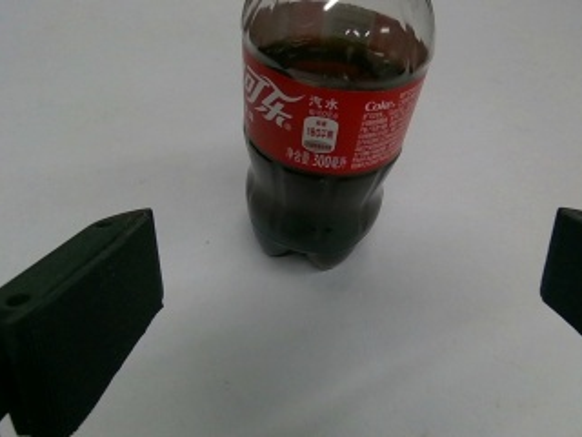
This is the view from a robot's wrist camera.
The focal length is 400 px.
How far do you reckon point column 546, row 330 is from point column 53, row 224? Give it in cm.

Around 22.5 cm

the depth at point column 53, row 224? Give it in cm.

Around 18.4 cm

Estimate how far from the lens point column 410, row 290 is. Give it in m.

Around 0.176 m

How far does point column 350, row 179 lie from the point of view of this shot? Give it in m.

Around 0.137 m

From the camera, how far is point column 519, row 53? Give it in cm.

Around 33.2 cm

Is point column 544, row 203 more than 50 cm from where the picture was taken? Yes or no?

No

